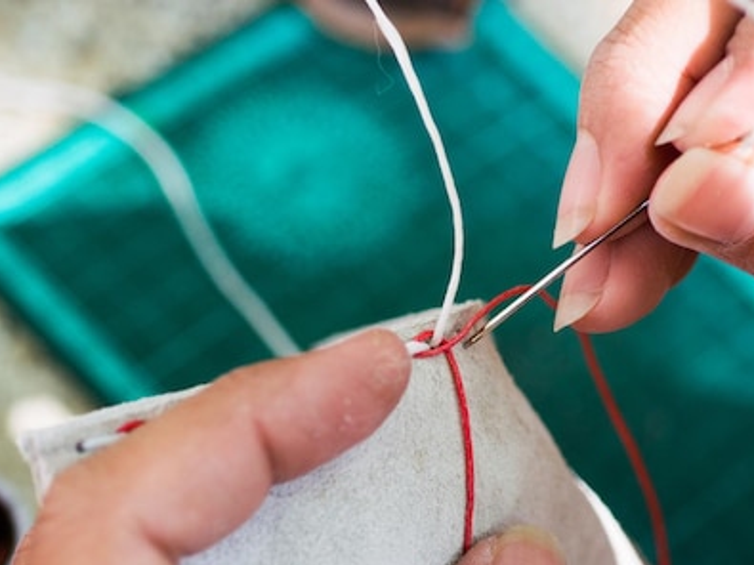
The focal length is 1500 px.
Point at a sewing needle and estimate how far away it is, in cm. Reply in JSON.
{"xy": [558, 273], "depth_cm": 18.8}
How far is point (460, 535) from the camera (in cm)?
17.9
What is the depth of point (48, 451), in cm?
16.0
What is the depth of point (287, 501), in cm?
16.8
